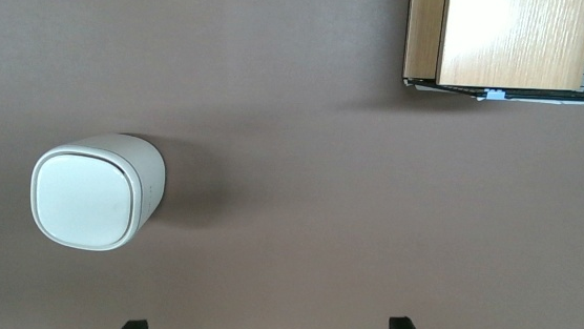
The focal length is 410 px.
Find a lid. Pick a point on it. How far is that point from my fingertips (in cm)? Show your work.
Where the fingertips would meet: pixel (273, 314), depth: about 15.5 cm
Lid: pixel (82, 194), depth: about 48.2 cm
Ahead = object depth - fingertip depth = 48.2 - 15.5 = 32.7 cm
Right of the fingertips: about -24.9 cm
Down from the fingertips: about -3.0 cm
Total distance = sqrt(ahead^2 + right^2 + down^2) = sqrt(32.7^2 + (-24.9)^2 + (-3.0)^2) = 41.2 cm
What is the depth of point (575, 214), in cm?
63.7
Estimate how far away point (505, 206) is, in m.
0.63
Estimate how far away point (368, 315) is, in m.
0.68
